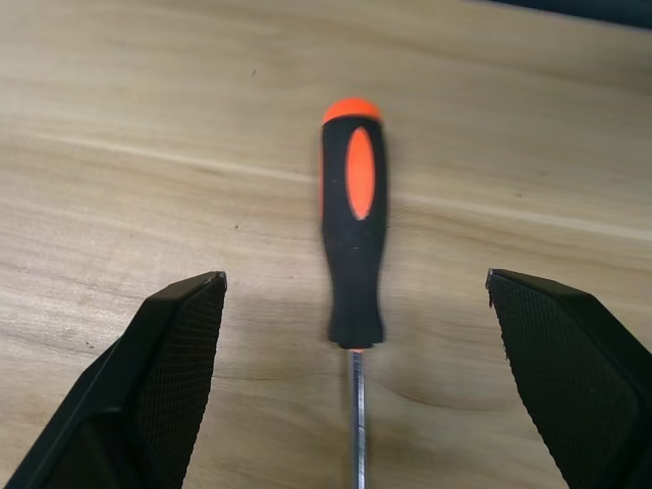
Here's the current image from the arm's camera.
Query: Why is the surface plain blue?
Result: It's not blue; it's light brown wood grain.
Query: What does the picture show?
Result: A screwdriver with a black and orange handle lies on a wooden surface between two dark gripper fingers.
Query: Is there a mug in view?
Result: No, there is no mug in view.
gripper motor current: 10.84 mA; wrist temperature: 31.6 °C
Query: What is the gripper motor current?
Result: 10.84 mA
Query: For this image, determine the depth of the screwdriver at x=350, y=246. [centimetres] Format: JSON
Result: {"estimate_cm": 14.7}
